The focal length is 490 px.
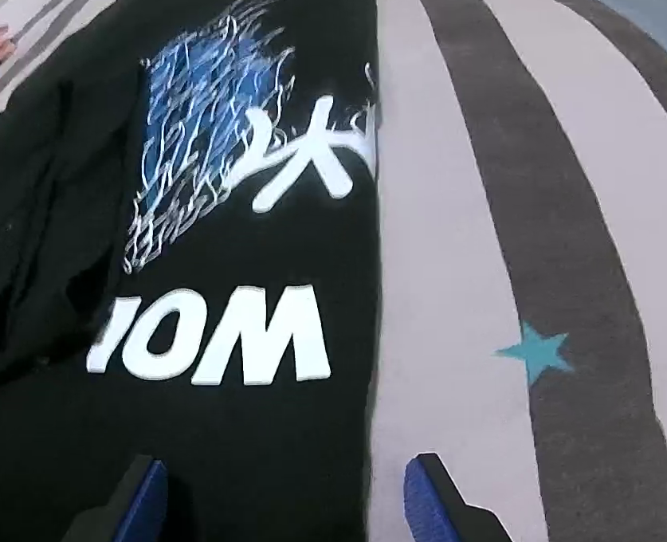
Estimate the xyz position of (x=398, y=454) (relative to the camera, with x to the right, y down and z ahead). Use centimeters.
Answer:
(1.7, 4.5, 11.5)

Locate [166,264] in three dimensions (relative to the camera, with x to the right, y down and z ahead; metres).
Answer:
(-0.056, -0.003, 0.160)

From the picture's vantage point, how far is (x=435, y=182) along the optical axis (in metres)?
0.175

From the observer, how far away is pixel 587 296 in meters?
0.135

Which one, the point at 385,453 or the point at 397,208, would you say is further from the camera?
the point at 397,208

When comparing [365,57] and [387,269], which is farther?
[365,57]

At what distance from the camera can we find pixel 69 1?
21.75 inches

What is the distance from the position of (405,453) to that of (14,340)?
131 millimetres

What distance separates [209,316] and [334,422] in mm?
51

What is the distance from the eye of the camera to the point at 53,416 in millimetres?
125

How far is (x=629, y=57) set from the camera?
22.3 centimetres

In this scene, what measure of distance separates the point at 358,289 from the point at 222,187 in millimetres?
74

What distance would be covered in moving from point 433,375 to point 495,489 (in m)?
0.035

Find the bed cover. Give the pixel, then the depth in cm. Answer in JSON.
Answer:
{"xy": [585, 230], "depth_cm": 15.0}

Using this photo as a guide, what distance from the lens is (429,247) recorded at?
15.5cm

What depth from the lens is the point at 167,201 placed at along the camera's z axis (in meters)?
0.183

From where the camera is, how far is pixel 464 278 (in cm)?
14.6

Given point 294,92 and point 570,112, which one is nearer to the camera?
point 570,112
